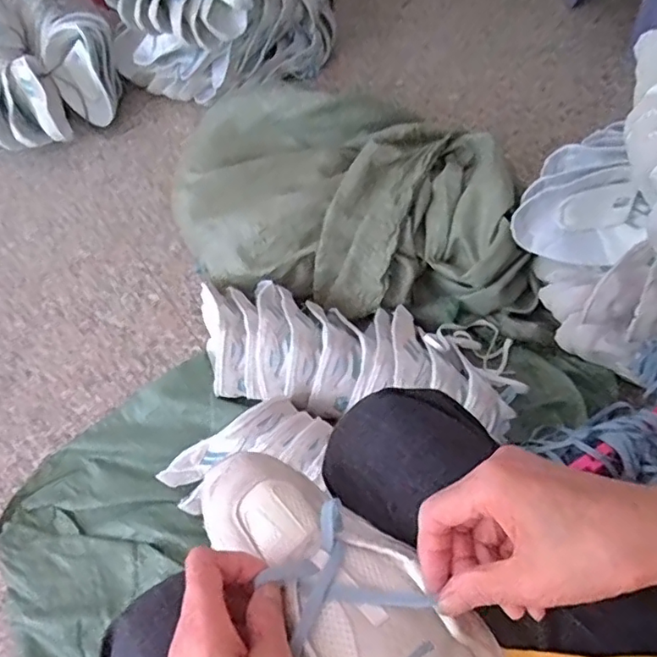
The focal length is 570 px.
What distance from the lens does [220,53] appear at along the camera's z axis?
1.206 metres

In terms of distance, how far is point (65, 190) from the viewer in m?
1.251

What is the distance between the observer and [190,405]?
90.7 centimetres

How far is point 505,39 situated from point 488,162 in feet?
2.427

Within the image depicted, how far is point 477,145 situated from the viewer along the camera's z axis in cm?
95.7

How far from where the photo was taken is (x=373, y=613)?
330mm

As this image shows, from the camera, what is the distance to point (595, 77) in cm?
139.6

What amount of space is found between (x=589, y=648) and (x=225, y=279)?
30.77 inches

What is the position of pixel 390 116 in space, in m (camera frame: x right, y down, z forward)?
(0.121, -0.413, 1.103)

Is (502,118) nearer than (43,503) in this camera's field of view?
No

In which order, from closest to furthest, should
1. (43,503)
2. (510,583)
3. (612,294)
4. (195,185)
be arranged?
1. (510,583)
2. (612,294)
3. (43,503)
4. (195,185)

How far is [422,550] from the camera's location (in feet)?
1.079

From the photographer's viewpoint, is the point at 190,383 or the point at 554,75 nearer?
the point at 190,383

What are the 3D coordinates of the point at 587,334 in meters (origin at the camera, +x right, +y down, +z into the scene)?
(0.396, 0.010, 0.867)

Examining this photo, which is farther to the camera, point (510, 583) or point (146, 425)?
point (146, 425)

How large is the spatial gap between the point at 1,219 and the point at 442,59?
109.4 centimetres

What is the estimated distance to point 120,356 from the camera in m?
1.014

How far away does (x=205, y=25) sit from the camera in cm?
113.7

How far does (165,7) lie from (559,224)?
0.926 meters

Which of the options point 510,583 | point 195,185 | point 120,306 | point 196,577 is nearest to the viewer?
point 510,583

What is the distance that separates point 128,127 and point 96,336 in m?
0.575

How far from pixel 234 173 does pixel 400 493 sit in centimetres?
73.2

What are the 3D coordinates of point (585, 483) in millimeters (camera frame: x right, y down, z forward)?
(129, 78, 285)
